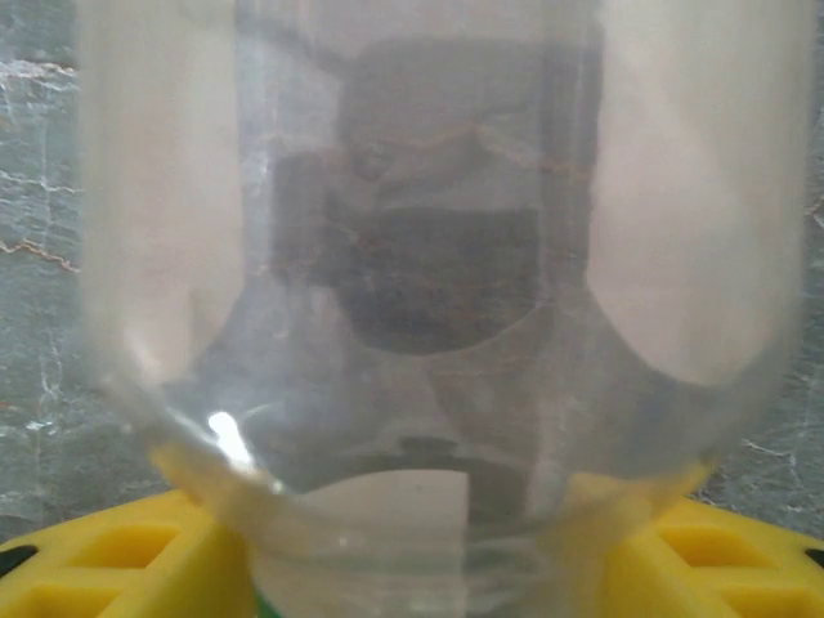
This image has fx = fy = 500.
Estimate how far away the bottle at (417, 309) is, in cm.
9.3
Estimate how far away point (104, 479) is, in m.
0.093
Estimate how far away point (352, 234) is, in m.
0.090
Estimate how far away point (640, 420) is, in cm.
8.9
